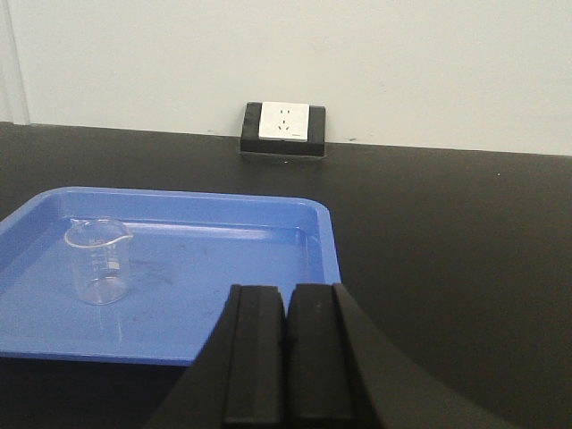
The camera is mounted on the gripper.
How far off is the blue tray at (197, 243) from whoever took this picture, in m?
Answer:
0.486 meters
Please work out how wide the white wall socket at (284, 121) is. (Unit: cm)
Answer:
8.5 centimeters
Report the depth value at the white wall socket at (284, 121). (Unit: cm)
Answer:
79.4 centimeters
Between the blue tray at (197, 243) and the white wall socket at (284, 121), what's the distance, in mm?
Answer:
373 millimeters
